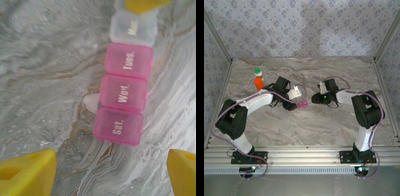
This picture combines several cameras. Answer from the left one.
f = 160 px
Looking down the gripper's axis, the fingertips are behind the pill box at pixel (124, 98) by 54 mm.
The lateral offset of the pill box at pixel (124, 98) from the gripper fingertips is 10 mm right.
